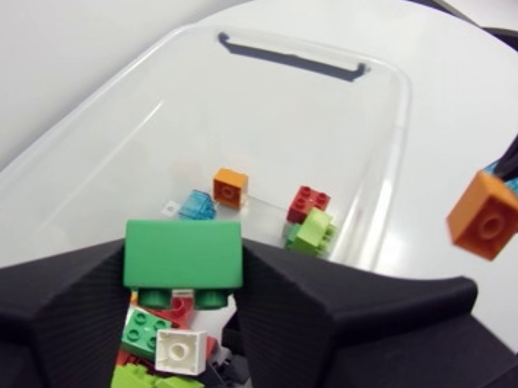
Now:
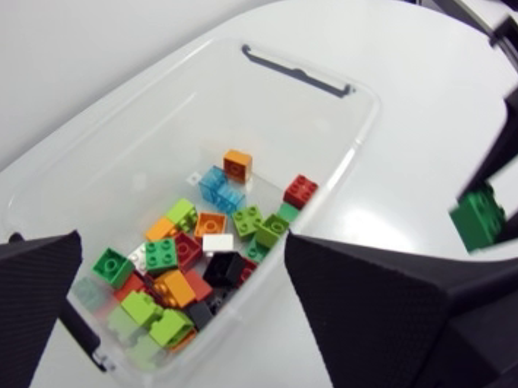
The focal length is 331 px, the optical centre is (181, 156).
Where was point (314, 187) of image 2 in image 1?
[323, 198]
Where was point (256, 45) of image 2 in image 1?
[235, 32]
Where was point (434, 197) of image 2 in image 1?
[448, 188]
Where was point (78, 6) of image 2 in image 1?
[16, 21]
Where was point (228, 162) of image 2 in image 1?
[219, 184]
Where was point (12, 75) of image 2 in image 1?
out of view
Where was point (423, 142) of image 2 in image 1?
[423, 130]
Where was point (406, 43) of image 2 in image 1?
[378, 31]
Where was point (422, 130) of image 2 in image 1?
[418, 118]
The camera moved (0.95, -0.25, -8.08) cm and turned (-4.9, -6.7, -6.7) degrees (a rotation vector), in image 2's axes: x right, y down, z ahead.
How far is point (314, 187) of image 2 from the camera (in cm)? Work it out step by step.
Same point in image 1: (323, 198)
Lens distortion: too large to triangulate
Depth ≈ 34.5 cm
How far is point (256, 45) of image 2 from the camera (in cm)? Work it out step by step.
Same point in image 1: (235, 32)
Lens distortion: too large to triangulate
Depth ≈ 31.4 cm
